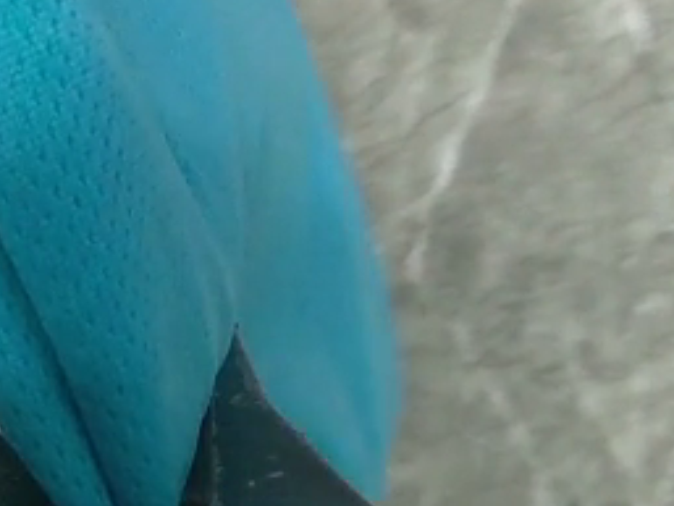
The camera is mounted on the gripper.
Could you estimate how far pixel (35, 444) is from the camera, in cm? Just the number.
8.3
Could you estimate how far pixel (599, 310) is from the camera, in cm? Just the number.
42.9
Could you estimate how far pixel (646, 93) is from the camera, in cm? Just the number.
44.6
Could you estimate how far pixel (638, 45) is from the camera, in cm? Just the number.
44.8
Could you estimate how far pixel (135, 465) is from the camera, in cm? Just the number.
8.7
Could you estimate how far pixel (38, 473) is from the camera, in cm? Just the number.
8.2
